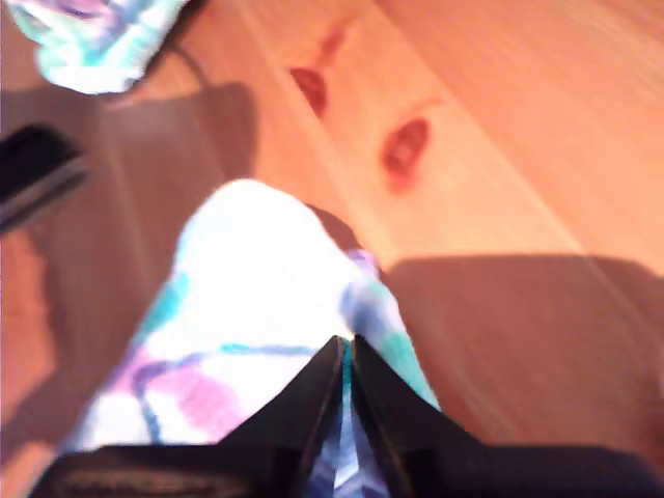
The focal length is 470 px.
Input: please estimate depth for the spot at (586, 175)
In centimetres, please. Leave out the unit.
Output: 14.8
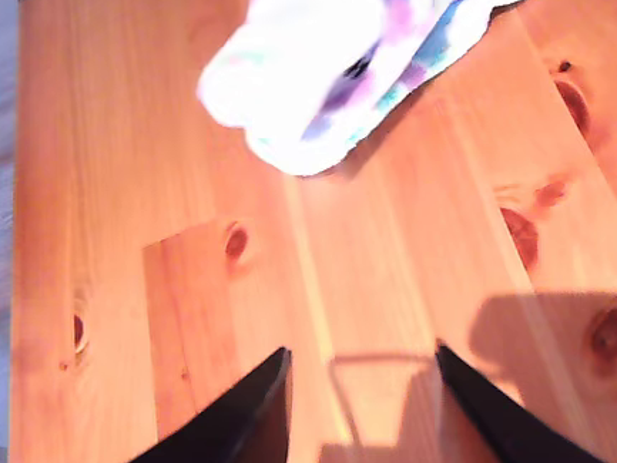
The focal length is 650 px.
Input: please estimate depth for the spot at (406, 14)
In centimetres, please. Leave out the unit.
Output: 27.8
